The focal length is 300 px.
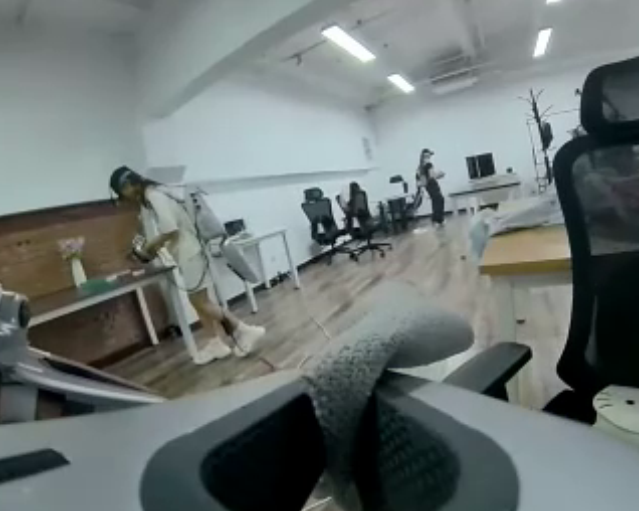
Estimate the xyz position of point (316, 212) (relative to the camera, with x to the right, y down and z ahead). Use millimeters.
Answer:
(-48, -637, 4463)

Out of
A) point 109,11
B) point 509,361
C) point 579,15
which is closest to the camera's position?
point 509,361

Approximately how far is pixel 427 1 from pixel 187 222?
12.414 feet

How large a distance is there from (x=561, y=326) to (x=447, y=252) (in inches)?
86.69

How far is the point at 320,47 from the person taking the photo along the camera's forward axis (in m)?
3.578

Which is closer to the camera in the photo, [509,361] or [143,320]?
[509,361]

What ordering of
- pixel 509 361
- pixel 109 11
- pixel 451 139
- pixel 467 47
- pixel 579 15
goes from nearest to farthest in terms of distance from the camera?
pixel 509 361
pixel 109 11
pixel 579 15
pixel 467 47
pixel 451 139

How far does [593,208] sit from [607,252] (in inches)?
3.74

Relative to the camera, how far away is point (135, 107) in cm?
251.6

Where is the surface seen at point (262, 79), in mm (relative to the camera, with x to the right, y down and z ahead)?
(-840, -2440, 3808)

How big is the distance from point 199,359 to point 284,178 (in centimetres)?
281.3

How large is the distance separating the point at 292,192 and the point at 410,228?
248.9 centimetres

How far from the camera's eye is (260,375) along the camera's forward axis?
1901 mm

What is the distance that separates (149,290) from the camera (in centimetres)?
273.9

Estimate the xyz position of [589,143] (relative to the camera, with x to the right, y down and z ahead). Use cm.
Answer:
(56.1, -22.0, 46.6)

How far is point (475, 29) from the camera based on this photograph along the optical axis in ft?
11.688

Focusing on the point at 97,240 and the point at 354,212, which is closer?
the point at 97,240

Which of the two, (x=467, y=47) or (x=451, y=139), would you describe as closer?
(x=467, y=47)

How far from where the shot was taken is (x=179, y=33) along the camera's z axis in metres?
2.035

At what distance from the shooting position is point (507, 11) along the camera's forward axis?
9.840 feet

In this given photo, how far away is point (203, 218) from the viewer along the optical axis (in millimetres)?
1971

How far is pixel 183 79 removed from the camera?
212.3 cm

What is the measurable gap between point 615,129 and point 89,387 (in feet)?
2.690
